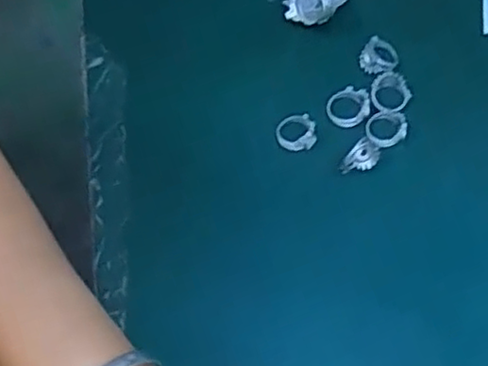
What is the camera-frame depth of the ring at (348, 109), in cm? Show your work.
Opposite edges: (325, 107), (370, 107)
Real size parallel to the image plane ~ 2.5 cm
Size in pixels = 370 - 325 = 45 px
Focal length ~ 640 px
Distance from the camera = focal length * real size / size in pixels = 640 * 2.5 / 45 = 35.6 cm
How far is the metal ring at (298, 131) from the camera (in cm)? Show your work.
Opposite edges: (275, 133), (316, 133)
Real size parallel to the image plane ~ 2.3 cm
Size in pixels = 316 - 275 = 41 px
Distance from the camera = focal length * real size / size in pixels = 640 * 2.3 / 41 = 35.9 cm
